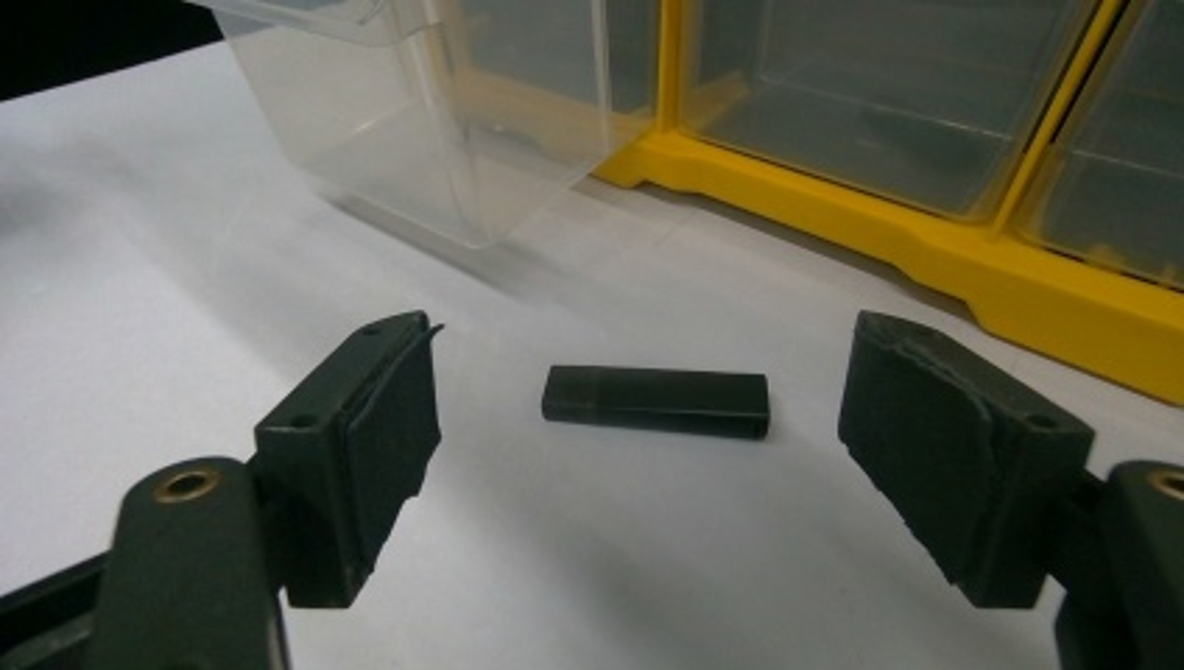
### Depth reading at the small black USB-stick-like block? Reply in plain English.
Around 6.4 inches.

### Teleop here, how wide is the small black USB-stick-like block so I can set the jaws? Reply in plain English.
Around 0.6 inches across.

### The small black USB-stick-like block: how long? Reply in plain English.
It's about 2.4 inches long.

